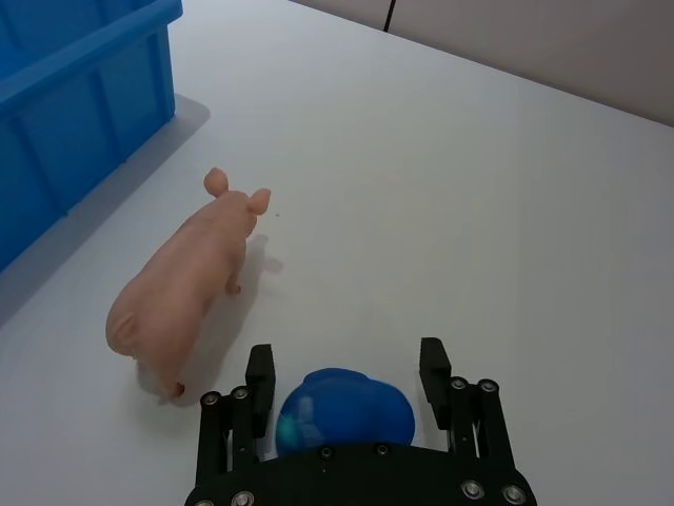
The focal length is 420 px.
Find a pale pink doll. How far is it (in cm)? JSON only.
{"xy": [155, 316], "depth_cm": 13.5}
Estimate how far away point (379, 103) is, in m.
0.333
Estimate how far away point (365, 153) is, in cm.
28.8
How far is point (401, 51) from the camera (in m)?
0.399
